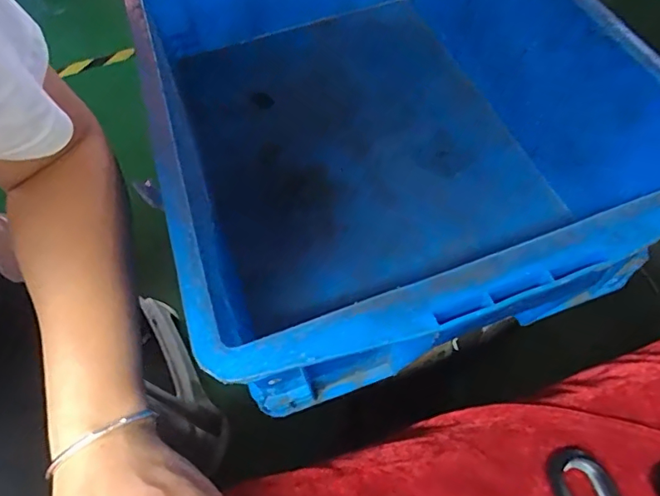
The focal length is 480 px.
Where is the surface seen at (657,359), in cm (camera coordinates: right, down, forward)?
(20.9, 7.0, 31.8)

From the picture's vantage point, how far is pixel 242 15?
584 mm

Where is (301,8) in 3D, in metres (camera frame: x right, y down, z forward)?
(-0.038, -0.310, 0.608)

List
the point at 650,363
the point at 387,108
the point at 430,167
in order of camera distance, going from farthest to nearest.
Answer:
1. the point at 387,108
2. the point at 430,167
3. the point at 650,363

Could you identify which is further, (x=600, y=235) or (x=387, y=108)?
(x=387, y=108)

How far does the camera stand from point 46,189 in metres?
0.32

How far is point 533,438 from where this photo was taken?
285mm

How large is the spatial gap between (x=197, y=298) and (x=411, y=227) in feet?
0.82

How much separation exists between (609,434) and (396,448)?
0.12m

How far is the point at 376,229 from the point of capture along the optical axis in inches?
18.18

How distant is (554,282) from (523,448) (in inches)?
3.87

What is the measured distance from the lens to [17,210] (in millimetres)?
313

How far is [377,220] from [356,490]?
0.26m

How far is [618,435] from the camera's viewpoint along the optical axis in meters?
0.28

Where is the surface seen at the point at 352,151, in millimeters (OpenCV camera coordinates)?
(24, -109, 536)

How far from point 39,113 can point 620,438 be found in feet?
1.19

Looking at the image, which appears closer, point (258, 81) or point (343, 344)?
point (343, 344)

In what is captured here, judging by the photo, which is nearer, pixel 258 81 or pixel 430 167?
pixel 430 167

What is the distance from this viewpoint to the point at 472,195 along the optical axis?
47.9 centimetres

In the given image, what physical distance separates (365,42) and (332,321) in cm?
48.0

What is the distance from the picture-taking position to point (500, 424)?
297 mm

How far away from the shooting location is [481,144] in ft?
1.66

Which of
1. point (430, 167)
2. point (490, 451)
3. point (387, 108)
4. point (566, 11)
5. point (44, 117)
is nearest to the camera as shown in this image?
point (44, 117)
